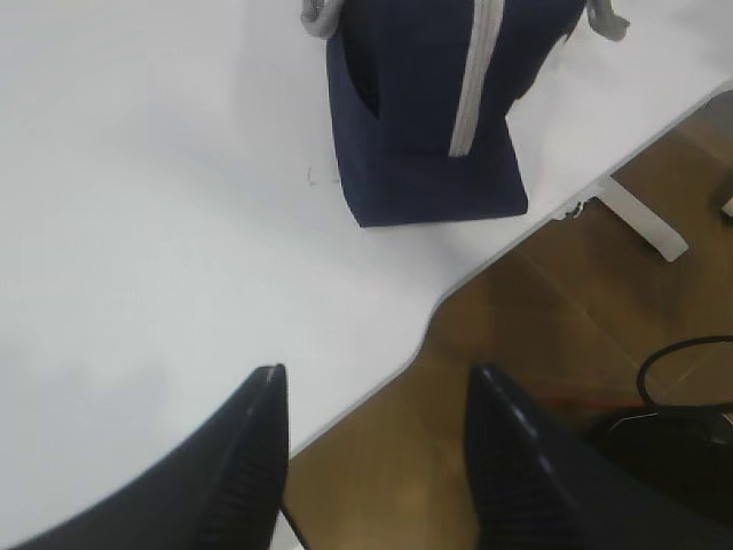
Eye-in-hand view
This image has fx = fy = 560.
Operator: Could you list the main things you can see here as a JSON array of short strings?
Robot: ["white tabletop", "dark navy fabric item", "light grey strip", "brown floor", "black cable", "dark gripper fingers"]
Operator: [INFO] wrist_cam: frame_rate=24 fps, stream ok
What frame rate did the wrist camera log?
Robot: The wrist camera logged a frame rate of 24 fps.
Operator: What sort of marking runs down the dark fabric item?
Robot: A plain light grey stripe runs down it.
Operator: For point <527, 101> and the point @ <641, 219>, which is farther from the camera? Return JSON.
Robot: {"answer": "point @ <641, 219>"}
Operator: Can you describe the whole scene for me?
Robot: A dark navy fabric item with a pale strip sits on a smooth white tabletop. Past the table's edge there is a brown floor with a black cable above it, and two dark, blurry gripper fingers poke in from the bottom.
